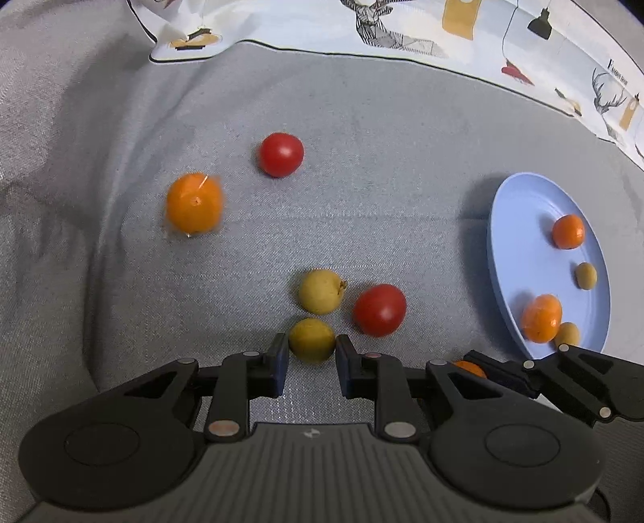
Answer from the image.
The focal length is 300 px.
In the camera image, is it false that the small orange near (x=195, y=198) isn't on the yellow-green fruit near (x=312, y=338)'s left?
A: no
B: yes
B: yes
In the camera's image, would moving the small orange near (x=195, y=198) straight to the right head it toward the yellow-green fruit near (x=312, y=338)?
A: yes
B: no
A: yes
